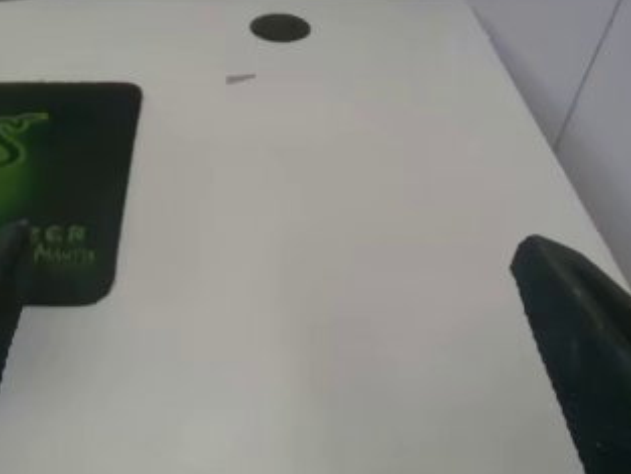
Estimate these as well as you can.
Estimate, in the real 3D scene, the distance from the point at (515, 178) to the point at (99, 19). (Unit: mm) Roughly 414 mm
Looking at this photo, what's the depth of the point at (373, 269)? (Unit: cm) Roughly 41.4 cm
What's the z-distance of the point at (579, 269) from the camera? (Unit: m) Roughly 0.119 m
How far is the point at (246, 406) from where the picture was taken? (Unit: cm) Roughly 33.1 cm
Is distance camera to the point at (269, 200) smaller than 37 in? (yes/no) Yes
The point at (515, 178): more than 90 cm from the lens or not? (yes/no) No
